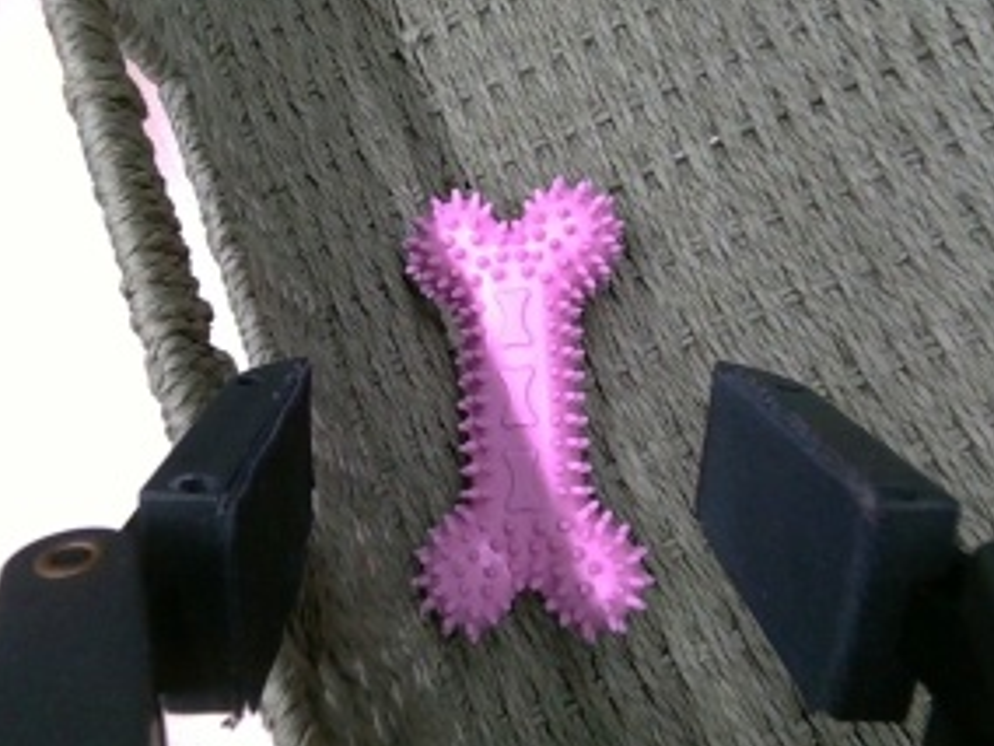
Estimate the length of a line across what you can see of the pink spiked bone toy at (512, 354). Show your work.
Physical size ≈ 9.3 cm
Endpoints: (501, 224), (534, 590)
Size in the image = √((534 − 501)² + (590 − 224)²) = 367 px
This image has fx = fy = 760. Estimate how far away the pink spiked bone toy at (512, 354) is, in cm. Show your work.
Distance = focal length × physical size / size in the image = 760 × 9.3 / 367 = 19.3 cm
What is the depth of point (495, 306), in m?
0.198
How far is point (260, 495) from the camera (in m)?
0.077
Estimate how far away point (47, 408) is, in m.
0.251
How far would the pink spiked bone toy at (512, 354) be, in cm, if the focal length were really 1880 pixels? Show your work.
Distance = focal length × physical size / size in the image = 1880 × 9.3 / 367 = 47.6 cm
